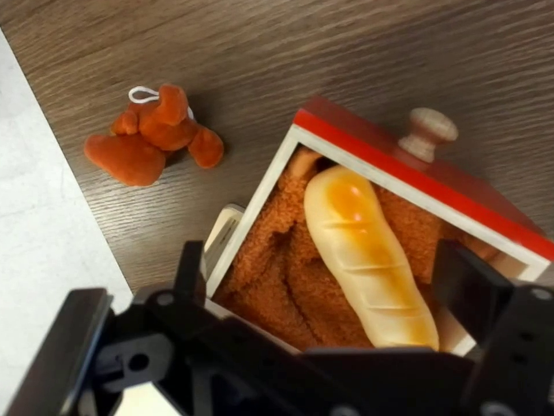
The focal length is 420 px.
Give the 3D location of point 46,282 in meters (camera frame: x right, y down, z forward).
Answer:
(-0.760, 0.247, 1.351)

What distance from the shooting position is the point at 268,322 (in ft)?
0.69

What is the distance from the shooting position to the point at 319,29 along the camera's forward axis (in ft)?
0.77

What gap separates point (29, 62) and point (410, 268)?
0.918 feet

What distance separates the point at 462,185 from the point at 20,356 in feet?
5.91

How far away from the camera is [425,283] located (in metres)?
0.20

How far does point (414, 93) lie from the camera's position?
238 mm

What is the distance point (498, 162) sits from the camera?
0.795 ft

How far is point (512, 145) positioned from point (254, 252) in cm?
15.2

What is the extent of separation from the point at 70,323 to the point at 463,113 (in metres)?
0.22

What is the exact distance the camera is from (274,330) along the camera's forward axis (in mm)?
211

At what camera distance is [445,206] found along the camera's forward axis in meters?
0.17

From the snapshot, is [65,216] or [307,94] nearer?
[307,94]

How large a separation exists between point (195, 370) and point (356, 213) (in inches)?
4.05

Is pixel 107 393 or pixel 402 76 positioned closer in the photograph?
pixel 107 393

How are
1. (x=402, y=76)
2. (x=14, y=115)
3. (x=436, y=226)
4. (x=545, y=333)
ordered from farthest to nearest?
1. (x=14, y=115)
2. (x=402, y=76)
3. (x=436, y=226)
4. (x=545, y=333)

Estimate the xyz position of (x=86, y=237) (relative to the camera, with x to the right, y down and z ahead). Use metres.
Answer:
(-0.571, 0.089, 1.234)

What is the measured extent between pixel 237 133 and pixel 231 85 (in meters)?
0.03

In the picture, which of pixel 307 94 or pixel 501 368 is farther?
pixel 307 94

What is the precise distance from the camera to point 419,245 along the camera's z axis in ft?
0.63

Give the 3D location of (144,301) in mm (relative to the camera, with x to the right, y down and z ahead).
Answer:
(-35, 25, 111)

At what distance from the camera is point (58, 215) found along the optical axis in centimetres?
122.6

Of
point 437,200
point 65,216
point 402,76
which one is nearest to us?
point 437,200
